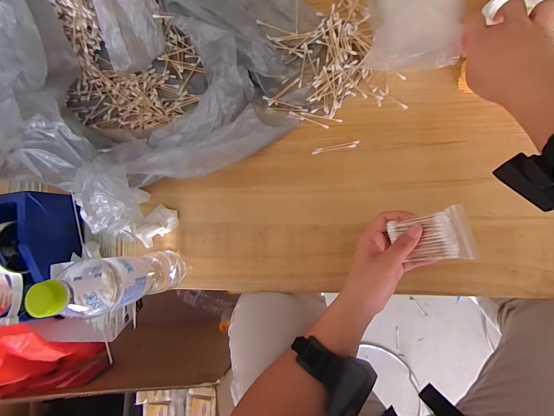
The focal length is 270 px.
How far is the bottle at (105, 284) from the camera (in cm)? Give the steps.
Opposite edges: (25, 310), (181, 257)
Physical size ≈ 22.2 cm
Size in pixels = √((181 − 25)² + (310 − 257)²) = 165 px
Depth = focal length × physical size ÷ size in pixels = 270 × 22.2 ÷ 165 = 36.3 cm
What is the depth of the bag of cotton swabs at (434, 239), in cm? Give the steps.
Opposite edges: (387, 233), (472, 233)
Physical size ≈ 10.5 cm
Size in pixels = 472 − 387 = 85 px
Depth = focal length × physical size ÷ size in pixels = 270 × 10.5 ÷ 85 = 33.4 cm
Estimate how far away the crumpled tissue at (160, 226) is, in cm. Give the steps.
Opposite edges: (140, 241), (176, 210)
Physical size ≈ 8.3 cm
Size in pixels = √((176 − 140)² + (241 − 210)²) = 48 px
Depth = focal length × physical size ÷ size in pixels = 270 × 8.3 ÷ 48 = 46.7 cm
